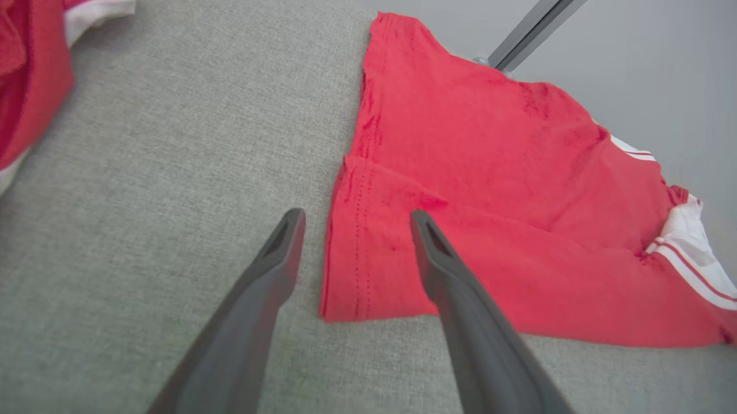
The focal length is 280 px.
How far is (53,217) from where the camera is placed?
0.105 meters

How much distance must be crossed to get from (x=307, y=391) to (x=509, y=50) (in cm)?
66.0

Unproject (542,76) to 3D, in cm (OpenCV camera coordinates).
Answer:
(36.9, -26.2, 57.8)

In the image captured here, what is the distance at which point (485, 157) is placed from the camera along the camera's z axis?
0.702ft

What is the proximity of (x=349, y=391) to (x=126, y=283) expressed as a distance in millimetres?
99

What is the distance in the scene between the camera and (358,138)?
170mm

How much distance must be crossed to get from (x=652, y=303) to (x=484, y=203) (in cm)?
15.2

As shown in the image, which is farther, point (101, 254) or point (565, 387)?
point (565, 387)

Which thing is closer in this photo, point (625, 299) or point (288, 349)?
point (288, 349)

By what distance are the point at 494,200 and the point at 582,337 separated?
0.100 m

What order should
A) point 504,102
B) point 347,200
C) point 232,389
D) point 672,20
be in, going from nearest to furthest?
point 232,389, point 347,200, point 504,102, point 672,20

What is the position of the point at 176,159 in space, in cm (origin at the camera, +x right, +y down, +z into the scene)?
(-9.0, -1.9, 13.1)

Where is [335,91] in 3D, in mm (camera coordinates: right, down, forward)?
(-21, -73, 189)

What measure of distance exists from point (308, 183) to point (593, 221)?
0.237 meters

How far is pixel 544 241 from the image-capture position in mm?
192

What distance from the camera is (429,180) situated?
18.4 cm

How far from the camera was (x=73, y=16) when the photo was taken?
0.393 feet

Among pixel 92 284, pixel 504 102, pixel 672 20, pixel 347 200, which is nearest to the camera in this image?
pixel 92 284

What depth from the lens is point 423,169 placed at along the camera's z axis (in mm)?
186

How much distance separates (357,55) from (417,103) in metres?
0.062

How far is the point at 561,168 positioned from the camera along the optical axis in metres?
0.247

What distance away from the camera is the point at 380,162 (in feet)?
0.569
